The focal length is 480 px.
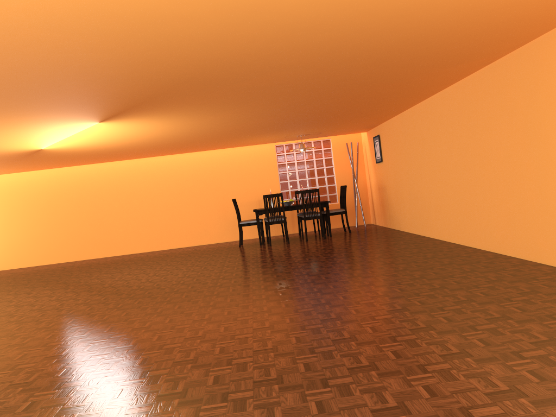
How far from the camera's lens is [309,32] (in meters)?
2.80

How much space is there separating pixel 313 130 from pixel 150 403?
6.01 m

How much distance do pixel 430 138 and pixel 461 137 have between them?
83 centimetres

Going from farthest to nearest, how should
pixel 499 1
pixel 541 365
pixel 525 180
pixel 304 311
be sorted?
pixel 525 180 > pixel 304 311 > pixel 499 1 > pixel 541 365

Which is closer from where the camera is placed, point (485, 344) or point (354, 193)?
point (485, 344)

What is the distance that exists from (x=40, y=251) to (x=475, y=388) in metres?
8.81

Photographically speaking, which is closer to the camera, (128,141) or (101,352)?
(101,352)

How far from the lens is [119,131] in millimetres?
5398

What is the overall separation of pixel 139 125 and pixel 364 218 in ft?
17.3

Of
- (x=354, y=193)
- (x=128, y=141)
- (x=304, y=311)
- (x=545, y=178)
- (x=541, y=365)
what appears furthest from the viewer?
(x=354, y=193)

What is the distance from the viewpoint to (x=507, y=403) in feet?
5.43

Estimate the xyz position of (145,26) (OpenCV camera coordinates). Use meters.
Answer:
(-0.66, -0.90, 2.40)

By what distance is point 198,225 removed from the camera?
29.9 feet

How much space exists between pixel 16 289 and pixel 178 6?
5174 millimetres

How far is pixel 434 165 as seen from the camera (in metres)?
5.81

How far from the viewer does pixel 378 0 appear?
95.3 inches

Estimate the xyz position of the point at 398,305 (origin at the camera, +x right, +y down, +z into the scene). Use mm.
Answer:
(779, 625, 3103)

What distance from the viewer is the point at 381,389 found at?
189cm

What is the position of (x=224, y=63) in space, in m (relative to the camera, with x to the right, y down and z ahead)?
(-0.36, -0.97, 3.22)

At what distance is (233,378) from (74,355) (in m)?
1.21

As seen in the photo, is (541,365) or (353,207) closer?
(541,365)

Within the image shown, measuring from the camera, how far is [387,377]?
78.5 inches

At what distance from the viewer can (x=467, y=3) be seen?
8.62ft
